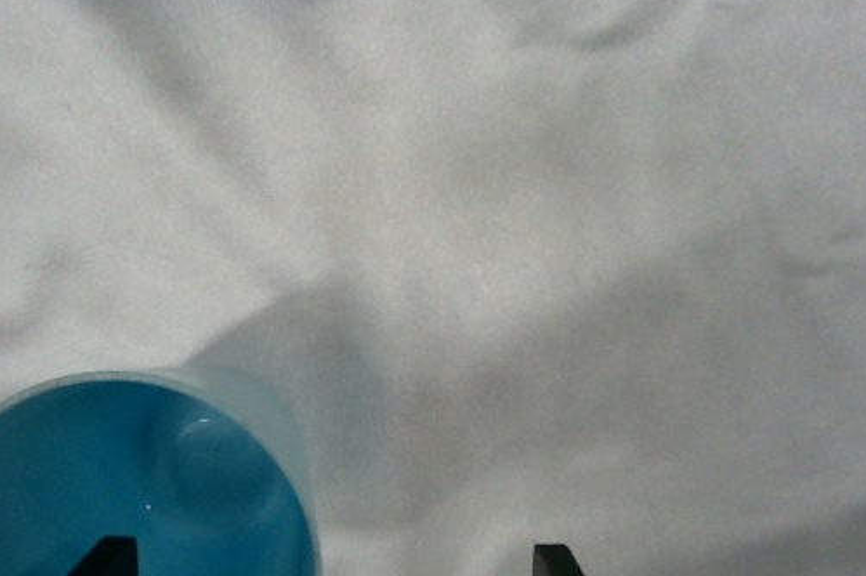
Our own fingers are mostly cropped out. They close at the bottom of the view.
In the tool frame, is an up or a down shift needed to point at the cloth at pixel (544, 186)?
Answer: Up
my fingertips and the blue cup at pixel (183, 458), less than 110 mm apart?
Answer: Yes
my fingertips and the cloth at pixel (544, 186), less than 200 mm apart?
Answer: Yes
